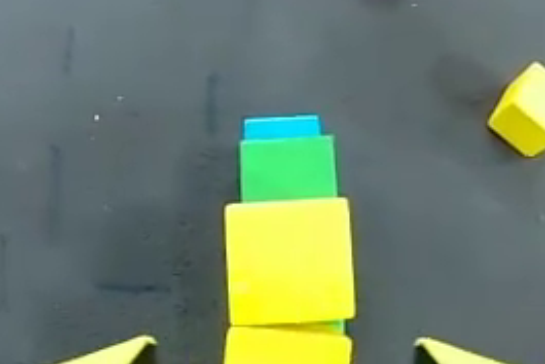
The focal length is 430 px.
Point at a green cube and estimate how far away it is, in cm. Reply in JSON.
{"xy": [288, 167], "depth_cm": 14.0}
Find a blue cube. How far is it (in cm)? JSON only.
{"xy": [280, 126], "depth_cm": 17.2}
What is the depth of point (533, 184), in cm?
19.9
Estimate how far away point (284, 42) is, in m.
0.216
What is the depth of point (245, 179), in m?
0.139
